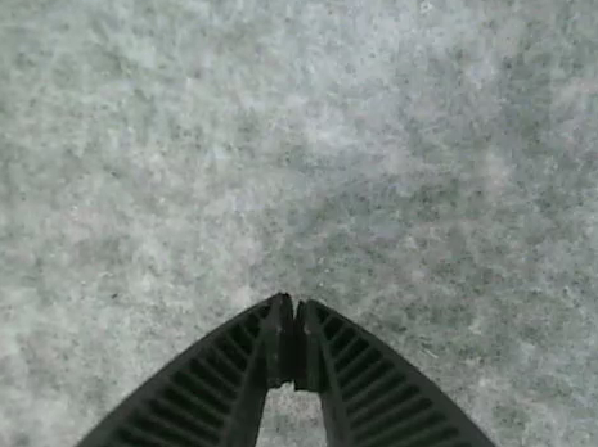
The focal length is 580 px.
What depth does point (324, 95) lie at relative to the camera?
13.1 centimetres

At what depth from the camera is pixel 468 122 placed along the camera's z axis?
132mm

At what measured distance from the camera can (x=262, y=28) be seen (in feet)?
0.424

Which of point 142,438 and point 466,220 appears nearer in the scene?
point 142,438

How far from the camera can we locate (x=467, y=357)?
137 mm

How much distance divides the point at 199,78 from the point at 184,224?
1.29 inches

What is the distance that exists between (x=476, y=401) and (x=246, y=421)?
67 mm

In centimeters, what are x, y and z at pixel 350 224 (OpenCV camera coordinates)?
(1.2, 0.0, 13.4)

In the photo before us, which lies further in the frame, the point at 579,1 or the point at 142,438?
the point at 579,1

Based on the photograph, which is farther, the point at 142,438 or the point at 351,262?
the point at 351,262

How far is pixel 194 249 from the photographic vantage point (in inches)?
5.28

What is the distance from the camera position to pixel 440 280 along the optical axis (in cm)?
13.6

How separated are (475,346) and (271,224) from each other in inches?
2.20

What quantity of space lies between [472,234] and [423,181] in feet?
0.056

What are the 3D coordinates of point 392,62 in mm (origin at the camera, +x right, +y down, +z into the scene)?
(21, -36, 130)

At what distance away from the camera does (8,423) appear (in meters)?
0.138

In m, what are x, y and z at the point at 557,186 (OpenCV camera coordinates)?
(0.060, -0.009, 0.134)

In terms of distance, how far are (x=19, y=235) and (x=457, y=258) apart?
99 millimetres

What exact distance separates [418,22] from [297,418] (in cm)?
9.5

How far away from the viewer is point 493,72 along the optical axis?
13.1cm

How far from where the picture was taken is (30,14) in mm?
129
